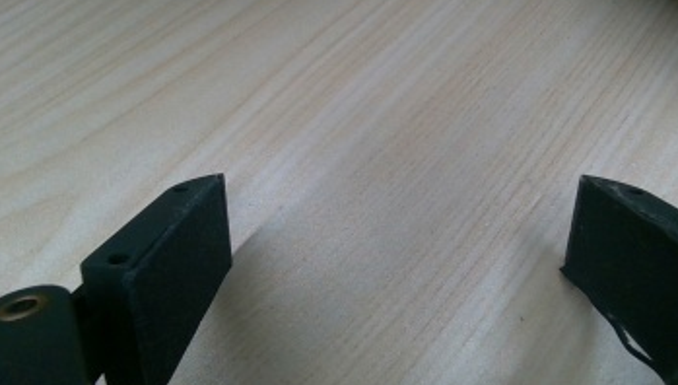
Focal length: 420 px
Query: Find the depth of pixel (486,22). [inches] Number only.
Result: 5.4
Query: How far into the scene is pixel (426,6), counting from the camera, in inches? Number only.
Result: 5.5
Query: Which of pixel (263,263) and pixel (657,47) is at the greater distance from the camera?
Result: pixel (657,47)
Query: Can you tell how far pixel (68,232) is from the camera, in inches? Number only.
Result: 4.4
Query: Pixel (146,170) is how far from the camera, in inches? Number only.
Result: 4.7
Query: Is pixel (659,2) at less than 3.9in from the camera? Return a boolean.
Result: false
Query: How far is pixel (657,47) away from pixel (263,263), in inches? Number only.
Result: 5.5
